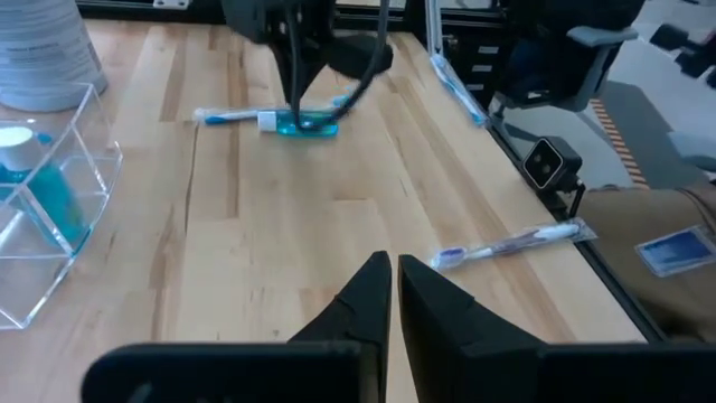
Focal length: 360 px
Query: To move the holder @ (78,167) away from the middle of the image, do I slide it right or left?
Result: Left
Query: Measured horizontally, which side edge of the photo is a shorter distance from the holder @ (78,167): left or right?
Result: Left
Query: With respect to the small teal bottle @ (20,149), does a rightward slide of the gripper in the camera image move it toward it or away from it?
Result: Away from it
